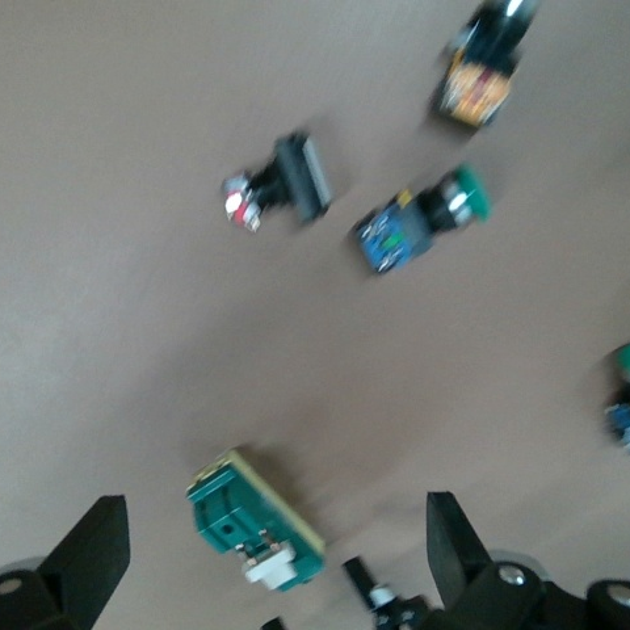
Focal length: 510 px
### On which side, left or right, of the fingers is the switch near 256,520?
left

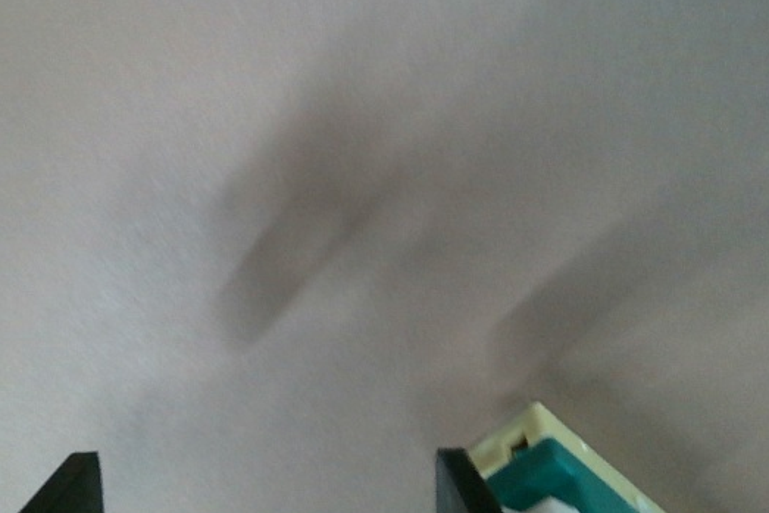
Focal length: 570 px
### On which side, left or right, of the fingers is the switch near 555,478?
right

